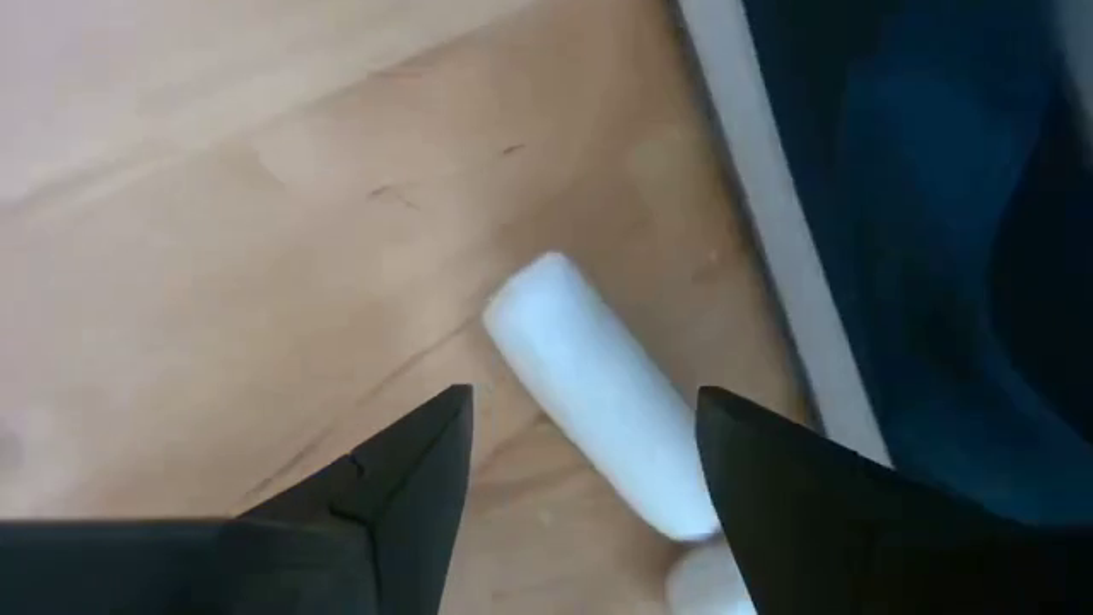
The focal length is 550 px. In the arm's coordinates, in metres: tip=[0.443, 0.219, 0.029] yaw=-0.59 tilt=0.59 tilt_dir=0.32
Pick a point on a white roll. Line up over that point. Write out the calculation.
White roll: pixel (586, 369)
Spot straight below the gripper: (550, 398)
Error right in the picture ≈ 0.006 m
Error up in the picture ≈ 0.007 m
Picture right, in the arm's axes = (cos(yaw), sin(yaw)) = (cos(-0.59), sin(-0.59)) = (0.831, -0.556)
Picture up, in the arm's axes = (-sin(yaw), cos(yaw)) = (0.556, 0.831)
Move = error right × picture right + error up × picture up = 0.006 × (0.831, -0.556) + 0.007 × (0.556, 0.831) = (0.009, 0.002) m
Goal = tip + move = (0.443, 0.219) + (0.009, 0.002) = (0.452, 0.221) m
Distance to move = √(0.009² + 0.002²) = 0.009 m
Lined up already (within 0.02 m)? 0.009 < 0.02, so yes
